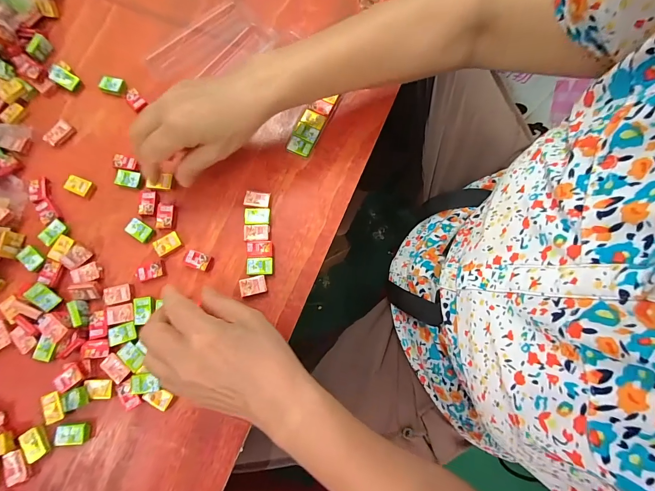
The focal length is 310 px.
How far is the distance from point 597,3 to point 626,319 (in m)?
0.19

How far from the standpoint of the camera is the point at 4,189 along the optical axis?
321mm

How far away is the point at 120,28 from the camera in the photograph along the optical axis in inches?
14.45

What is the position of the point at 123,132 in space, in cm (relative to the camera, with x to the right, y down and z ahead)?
(-22.2, -12.3, 33.7)

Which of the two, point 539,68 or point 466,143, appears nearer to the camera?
point 539,68

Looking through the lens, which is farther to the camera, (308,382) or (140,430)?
(140,430)

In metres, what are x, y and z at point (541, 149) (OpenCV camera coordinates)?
(0.164, -0.074, 0.246)

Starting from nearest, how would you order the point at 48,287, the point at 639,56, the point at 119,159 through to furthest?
the point at 639,56, the point at 48,287, the point at 119,159

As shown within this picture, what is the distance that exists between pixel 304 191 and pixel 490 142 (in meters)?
0.30

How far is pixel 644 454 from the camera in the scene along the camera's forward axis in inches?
5.35

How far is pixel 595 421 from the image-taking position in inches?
6.26

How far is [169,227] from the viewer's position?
1.037ft

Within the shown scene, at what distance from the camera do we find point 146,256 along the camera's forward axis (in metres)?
0.31

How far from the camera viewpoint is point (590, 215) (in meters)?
0.19

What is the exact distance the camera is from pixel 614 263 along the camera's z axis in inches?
6.90

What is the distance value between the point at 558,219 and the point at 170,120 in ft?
0.96

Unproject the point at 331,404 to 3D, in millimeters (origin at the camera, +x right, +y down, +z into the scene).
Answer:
(3, 115, 226)

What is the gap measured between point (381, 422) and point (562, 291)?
25.3 centimetres

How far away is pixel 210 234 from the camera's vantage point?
325 mm

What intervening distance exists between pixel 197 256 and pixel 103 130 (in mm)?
183

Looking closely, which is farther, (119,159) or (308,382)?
(119,159)

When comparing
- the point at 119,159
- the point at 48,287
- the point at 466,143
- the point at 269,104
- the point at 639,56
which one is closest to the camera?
the point at 639,56

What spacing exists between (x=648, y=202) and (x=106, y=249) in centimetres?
42.1
